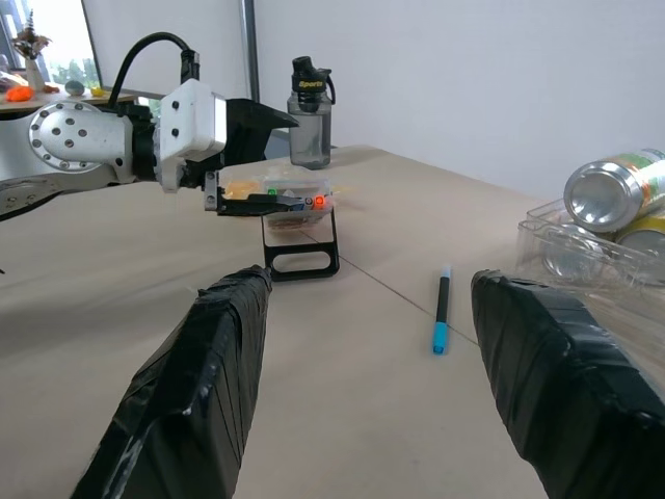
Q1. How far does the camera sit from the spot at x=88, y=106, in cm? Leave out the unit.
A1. 29.8

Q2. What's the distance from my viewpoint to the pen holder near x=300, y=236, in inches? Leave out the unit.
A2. 17.2

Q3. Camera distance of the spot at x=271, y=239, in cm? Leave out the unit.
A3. 42.2

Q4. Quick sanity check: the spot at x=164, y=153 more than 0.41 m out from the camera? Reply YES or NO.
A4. NO

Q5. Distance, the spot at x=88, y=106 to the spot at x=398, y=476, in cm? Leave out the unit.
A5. 32.8

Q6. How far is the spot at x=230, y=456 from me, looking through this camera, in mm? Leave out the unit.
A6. 69

